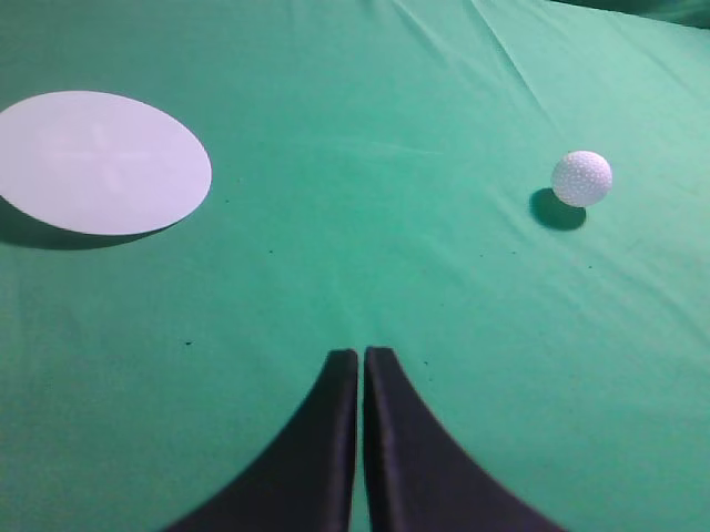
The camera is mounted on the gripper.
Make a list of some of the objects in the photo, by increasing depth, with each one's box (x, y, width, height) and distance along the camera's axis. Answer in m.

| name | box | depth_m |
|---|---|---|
| white oval plate | [0, 91, 212, 144] | 0.306 |
| white golf ball | [551, 151, 61, 56] | 0.374 |

